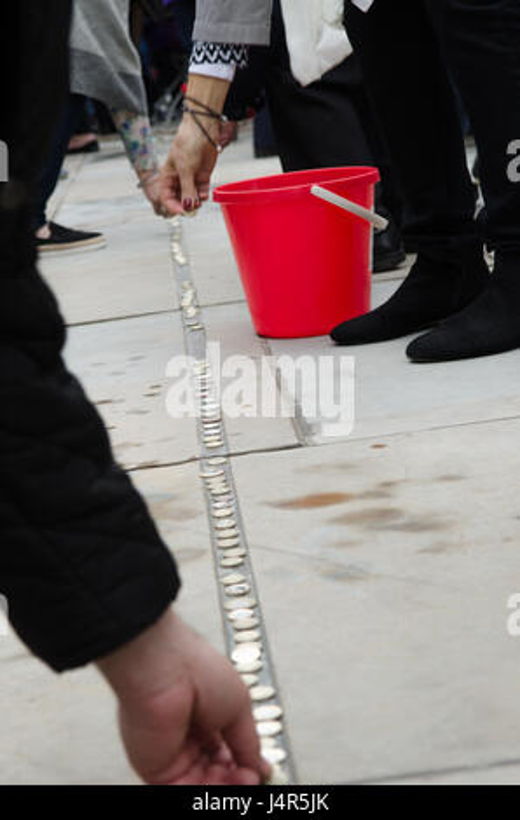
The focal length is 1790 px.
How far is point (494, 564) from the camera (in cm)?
199.1
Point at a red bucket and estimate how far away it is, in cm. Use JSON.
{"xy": [301, 248], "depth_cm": 282.8}
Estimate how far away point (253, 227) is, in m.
2.821
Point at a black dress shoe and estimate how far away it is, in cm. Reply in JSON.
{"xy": [421, 297], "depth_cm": 282.5}
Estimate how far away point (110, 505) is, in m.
1.604
